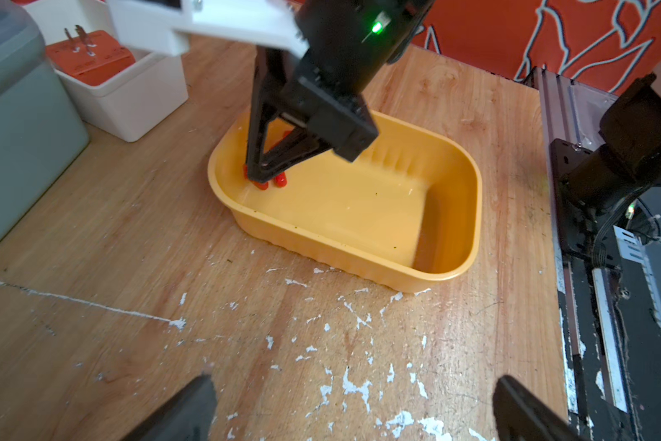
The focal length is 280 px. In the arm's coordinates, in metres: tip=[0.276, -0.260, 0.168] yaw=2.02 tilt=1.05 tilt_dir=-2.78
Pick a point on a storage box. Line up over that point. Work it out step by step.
Storage box: at (476, 212)
Going straight down, the gripper lands at: (323, 407)
Gap right in the image ≈ 0.133 m
Gap up in the image ≈ 0.145 m
Image right, in the arm's axes = (cos(yaw), sin(yaw)) = (cos(2.02), sin(2.02)) = (-0.434, 0.901)
Image up, in the arm's axes = (-sin(yaw), cos(yaw)) = (-0.901, -0.434)
Move = gap right × image right + gap up × image up = 0.133 × (-0.434, 0.901) + 0.145 × (-0.901, -0.434) = (-0.188, 0.057) m
New position = tip + move = (0.276, -0.260) + (-0.188, 0.057) = (0.088, -0.203) m
Distance to move = √((-0.188)² + 0.057²) = 0.196 m
Already lined up (within 0.02 m)? 0.196 ≥ 0.02, so no
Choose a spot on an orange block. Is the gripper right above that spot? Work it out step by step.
Orange block: at (91, 57)
Going straight down, the gripper lands at: (323, 407)
Gap right in the image ≈ -0.247 m
Gap up in the image ≈ 0.277 m
Image right, in the arm's axes = (cos(yaw), sin(yaw)) = (cos(2.02), sin(2.02)) = (-0.434, 0.901)
Image up, in the arm's axes = (-sin(yaw), cos(yaw)) = (-0.901, -0.434)
Move = gap right × image right + gap up × image up = -0.247 × (-0.434, 0.901) + 0.277 × (-0.901, -0.434) = (-0.142, -0.343) m
New position = tip + move = (0.276, -0.260) + (-0.142, -0.343) = (0.134, -0.603) m
Distance to move = √((-0.142)² + (-0.343)²) = 0.371 m
Lined up (within 0.02 m)? 0.371 ≥ 0.02, so no
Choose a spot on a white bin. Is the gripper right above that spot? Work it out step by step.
White bin: at (126, 103)
Going straight down, the gripper lands at: (323, 407)
Gap right in the image ≈ -0.211 m
Gap up in the image ≈ 0.244 m
Image right, in the arm's axes = (cos(yaw), sin(yaw)) = (cos(2.02), sin(2.02)) = (-0.434, 0.901)
Image up, in the arm's axes = (-sin(yaw), cos(yaw)) = (-0.901, -0.434)
Move = gap right × image right + gap up × image up = -0.211 × (-0.434, 0.901) + 0.244 × (-0.901, -0.434) = (-0.128, -0.296) m
New position = tip + move = (0.276, -0.260) + (-0.128, -0.296) = (0.148, -0.556) m
Distance to move = √((-0.128)² + (-0.296)²) = 0.322 m
Lined up (within 0.02 m)? 0.322 ≥ 0.02, so no
